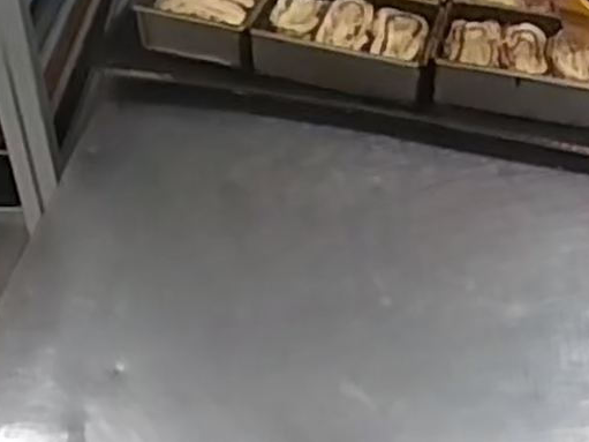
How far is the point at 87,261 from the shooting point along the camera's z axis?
81.4 cm

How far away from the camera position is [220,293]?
78.6cm

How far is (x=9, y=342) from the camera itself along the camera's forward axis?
2.443 feet

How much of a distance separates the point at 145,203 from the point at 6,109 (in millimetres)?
237

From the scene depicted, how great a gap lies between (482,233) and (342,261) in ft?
0.441

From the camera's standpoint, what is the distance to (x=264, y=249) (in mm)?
825

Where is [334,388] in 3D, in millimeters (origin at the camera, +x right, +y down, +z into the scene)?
(34, 130, 714)

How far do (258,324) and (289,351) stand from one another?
39mm

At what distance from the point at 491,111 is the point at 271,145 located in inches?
9.32

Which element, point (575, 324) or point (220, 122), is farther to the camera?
point (220, 122)

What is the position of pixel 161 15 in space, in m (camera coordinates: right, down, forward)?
(-0.140, -0.221, 0.960)

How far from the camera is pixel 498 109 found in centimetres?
92.4

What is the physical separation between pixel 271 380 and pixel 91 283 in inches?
7.33

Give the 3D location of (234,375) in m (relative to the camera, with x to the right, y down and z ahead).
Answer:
(-0.045, 0.120, 0.722)

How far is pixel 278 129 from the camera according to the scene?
93.5 cm

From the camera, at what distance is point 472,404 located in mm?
707

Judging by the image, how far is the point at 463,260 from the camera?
802 millimetres

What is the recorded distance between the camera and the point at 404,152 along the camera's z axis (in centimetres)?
91.0

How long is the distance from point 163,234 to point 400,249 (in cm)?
22.1
